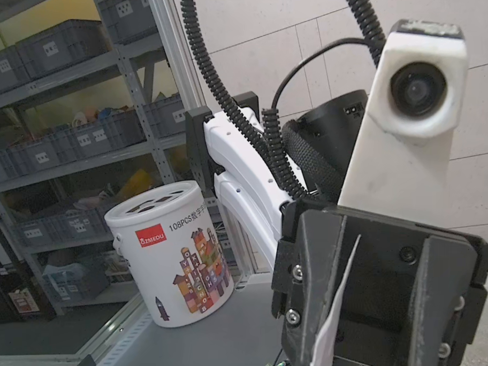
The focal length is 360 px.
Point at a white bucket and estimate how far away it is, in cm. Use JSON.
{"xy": [161, 225], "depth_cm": 63.3}
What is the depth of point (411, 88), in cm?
15.3
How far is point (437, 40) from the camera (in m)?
0.145
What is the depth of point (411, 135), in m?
0.160
